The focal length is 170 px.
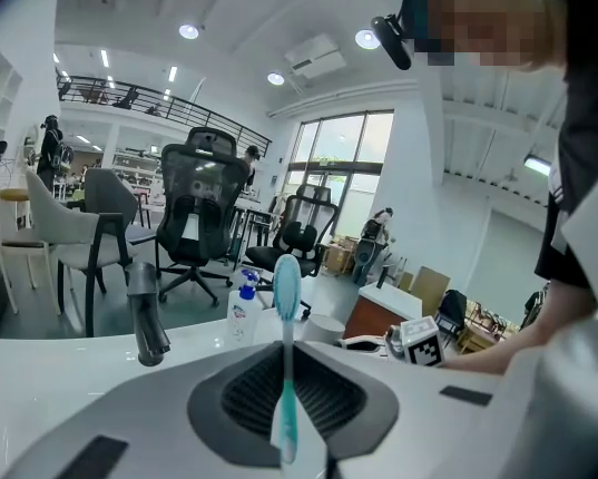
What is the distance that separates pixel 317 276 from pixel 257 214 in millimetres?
1390

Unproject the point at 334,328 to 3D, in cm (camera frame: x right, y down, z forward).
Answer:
(7.7, 18.4, 32.1)

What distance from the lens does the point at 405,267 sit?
307.8cm

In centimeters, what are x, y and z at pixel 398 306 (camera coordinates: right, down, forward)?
(61.0, 39.5, 90.4)

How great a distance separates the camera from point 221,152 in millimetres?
842

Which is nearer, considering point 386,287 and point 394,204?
point 386,287

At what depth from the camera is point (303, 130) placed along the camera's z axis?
5.566 m

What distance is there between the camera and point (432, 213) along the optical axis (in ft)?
9.434

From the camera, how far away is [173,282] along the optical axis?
39.08 inches

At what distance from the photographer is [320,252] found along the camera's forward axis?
4.257 ft

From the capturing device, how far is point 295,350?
89 millimetres

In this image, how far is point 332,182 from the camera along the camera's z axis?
4.659 m

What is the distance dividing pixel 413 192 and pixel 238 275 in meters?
3.612

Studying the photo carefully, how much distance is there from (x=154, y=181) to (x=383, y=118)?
21.388 feet

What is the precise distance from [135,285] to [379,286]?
1.357m

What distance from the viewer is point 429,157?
2.946 meters

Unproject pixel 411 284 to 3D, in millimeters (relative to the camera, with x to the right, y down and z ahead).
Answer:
(2231, 837, 2945)

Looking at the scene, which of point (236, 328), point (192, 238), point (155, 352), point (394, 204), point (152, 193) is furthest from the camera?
point (152, 193)

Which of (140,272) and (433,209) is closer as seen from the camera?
(140,272)

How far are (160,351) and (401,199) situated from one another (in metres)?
4.028

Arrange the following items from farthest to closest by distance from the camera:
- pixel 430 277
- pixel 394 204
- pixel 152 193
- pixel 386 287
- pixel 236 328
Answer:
pixel 152 193, pixel 394 204, pixel 430 277, pixel 386 287, pixel 236 328

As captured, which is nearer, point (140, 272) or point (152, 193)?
point (140, 272)

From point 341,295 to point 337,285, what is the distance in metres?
0.369
